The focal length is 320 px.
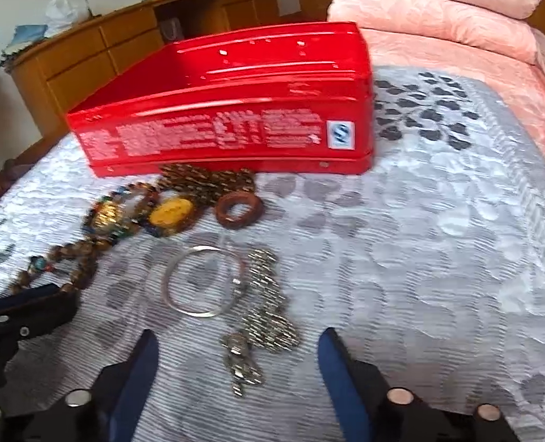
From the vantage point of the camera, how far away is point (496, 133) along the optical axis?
240 millimetres

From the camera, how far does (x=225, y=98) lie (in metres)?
0.194

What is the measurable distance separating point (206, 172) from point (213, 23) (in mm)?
2347

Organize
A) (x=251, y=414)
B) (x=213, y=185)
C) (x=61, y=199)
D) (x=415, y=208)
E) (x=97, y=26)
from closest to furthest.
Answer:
(x=251, y=414)
(x=415, y=208)
(x=213, y=185)
(x=61, y=199)
(x=97, y=26)

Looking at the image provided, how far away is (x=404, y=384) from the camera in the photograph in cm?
11.1

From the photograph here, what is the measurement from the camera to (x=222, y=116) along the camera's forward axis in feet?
0.669

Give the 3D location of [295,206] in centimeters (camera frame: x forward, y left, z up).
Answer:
(19.9, -1.4, 0.9)

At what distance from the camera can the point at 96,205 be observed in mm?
225

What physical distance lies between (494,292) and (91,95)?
0.347 m

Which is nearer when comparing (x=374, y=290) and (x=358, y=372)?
(x=358, y=372)

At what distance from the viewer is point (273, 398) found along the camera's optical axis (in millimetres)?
116

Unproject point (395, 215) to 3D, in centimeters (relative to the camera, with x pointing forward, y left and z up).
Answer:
(18.1, -7.3, 0.4)

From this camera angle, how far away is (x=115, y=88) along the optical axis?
29.0cm

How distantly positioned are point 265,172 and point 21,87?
1.887 m

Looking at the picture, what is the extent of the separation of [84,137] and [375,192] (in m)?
0.233

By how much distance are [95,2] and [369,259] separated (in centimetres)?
234.0

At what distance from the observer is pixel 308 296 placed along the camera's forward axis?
150 millimetres

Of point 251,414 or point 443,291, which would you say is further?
point 443,291

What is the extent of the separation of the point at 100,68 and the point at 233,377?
1747 millimetres

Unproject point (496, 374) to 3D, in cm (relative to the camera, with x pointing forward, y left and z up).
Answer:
(10.3, -9.9, -6.2)

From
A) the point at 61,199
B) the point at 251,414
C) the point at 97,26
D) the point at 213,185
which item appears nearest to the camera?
the point at 251,414

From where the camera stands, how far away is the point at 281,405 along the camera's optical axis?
113mm

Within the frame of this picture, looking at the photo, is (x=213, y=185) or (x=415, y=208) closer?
(x=415, y=208)
